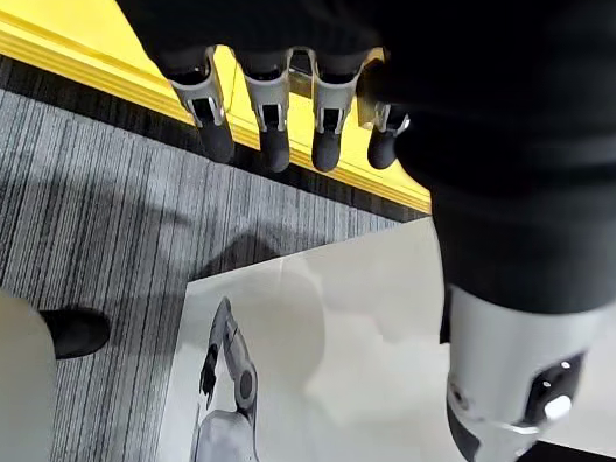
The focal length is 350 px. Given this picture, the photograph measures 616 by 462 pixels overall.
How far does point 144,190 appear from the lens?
0.61 meters

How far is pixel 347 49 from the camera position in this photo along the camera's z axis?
74 mm

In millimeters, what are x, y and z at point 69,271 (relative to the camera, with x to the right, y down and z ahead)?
(-347, 59, 521)

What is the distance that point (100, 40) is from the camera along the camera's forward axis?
417 mm

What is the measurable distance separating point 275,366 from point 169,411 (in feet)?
1.02

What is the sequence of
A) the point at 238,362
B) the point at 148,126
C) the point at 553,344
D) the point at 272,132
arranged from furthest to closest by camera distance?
the point at 148,126
the point at 238,362
the point at 272,132
the point at 553,344

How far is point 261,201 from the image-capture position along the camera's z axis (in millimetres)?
730

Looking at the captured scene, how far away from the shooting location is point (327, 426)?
0.795 feet

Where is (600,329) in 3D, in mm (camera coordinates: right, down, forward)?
(114, 39, 132)

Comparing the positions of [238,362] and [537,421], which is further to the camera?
[238,362]

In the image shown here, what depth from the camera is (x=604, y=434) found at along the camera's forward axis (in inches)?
4.79

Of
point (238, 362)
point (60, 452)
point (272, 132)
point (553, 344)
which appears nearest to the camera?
point (553, 344)

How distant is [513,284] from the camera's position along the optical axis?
62mm

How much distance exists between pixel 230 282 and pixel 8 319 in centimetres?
26.0

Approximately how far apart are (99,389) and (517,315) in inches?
23.41

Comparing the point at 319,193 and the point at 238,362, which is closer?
the point at 238,362

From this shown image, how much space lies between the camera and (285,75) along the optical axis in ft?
0.45

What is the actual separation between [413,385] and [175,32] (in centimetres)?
19.5

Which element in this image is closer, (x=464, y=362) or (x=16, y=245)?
(x=464, y=362)

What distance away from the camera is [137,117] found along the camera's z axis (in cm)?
63.2

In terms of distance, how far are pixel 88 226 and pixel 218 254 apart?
0.21 m

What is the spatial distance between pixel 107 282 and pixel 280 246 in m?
0.31

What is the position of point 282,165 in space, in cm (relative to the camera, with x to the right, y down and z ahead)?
(-1.2, -3.3, 17.7)
